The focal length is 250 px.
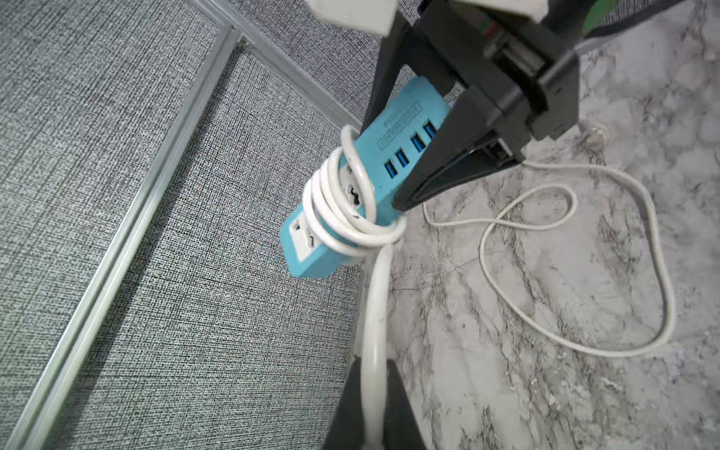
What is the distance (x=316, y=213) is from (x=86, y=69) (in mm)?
522

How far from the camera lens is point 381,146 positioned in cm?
14.5

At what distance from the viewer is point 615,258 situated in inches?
12.98

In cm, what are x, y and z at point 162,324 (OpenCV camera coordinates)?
(-33.7, 14.6, 41.2)

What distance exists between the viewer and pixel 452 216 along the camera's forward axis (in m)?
0.53

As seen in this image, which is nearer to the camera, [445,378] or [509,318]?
[509,318]

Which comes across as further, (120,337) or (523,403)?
(120,337)

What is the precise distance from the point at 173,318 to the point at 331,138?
535 millimetres

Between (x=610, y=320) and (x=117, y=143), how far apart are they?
748 millimetres

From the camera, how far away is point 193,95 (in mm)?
457

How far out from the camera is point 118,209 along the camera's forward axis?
39.3 cm

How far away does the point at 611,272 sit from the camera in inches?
12.89

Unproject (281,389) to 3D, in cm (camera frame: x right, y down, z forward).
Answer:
(-17.9, 31.0, 51.9)

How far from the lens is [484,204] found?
48.5 centimetres

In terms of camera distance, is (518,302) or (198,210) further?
(198,210)

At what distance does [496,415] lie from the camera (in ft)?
1.18

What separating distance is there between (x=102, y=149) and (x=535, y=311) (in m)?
0.70
